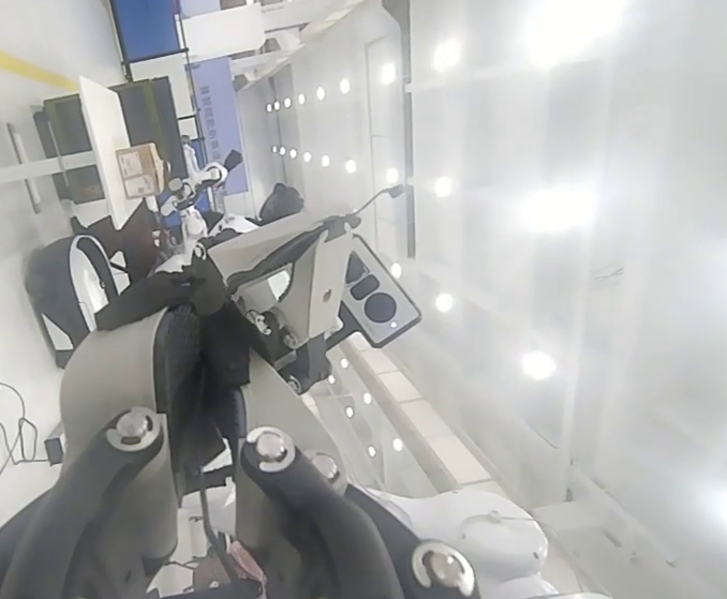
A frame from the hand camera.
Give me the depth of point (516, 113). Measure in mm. roughly 4829 millimeters
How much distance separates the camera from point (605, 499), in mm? roughly 4638 millimeters
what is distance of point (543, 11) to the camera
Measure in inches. roughly 175.2 inches
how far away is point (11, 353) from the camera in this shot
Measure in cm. roughly 169.9 centimeters
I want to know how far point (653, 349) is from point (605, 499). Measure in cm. roughly 136.0 centimeters
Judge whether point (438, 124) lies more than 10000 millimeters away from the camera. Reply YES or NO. NO
